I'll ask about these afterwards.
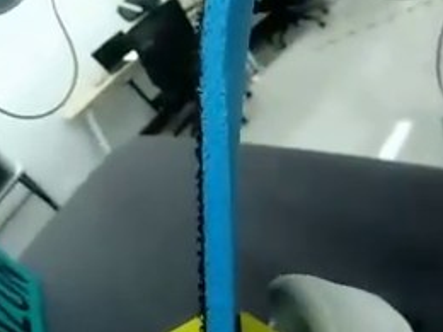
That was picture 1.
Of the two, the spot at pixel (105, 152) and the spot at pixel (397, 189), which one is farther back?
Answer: The spot at pixel (105, 152)
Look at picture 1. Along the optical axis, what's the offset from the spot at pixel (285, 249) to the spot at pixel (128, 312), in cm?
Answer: Around 6.0 cm
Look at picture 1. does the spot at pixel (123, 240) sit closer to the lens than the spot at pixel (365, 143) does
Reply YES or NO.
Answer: YES
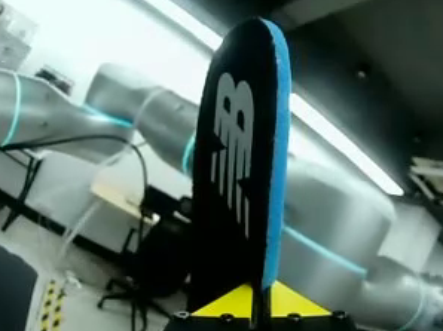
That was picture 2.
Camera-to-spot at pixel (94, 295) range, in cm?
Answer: Around 219.2 cm
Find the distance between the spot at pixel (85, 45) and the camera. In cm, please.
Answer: Around 269.3 cm
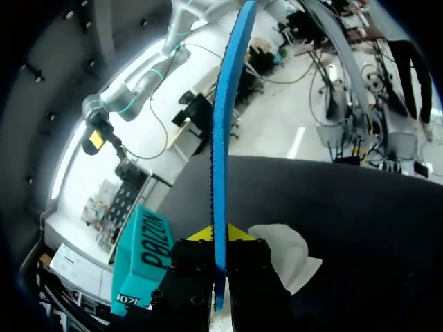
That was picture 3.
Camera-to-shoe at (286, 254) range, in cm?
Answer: Around 12.3 cm
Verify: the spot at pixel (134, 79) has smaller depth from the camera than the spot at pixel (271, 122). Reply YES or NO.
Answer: NO
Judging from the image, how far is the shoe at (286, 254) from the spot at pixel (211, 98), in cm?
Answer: Around 307.1 cm
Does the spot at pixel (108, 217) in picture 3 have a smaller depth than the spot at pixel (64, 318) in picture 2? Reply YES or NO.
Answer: NO
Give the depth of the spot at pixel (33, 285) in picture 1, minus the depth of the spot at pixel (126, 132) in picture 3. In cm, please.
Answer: -187.4 cm
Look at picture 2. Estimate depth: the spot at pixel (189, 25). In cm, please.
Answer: Around 278.5 cm
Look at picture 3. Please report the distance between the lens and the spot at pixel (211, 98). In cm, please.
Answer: Around 274.9 cm
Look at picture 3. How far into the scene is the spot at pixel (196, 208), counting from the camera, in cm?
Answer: Around 49.0 cm
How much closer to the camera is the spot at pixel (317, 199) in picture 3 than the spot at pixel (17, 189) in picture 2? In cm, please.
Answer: 240.5 cm
